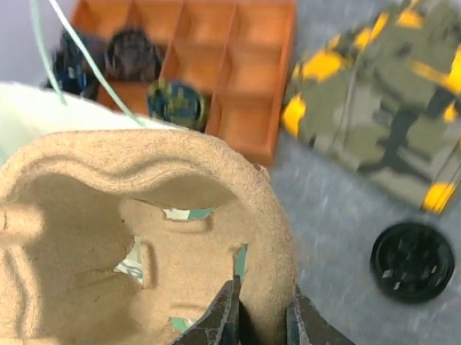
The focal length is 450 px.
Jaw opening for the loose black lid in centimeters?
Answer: 9.0 cm
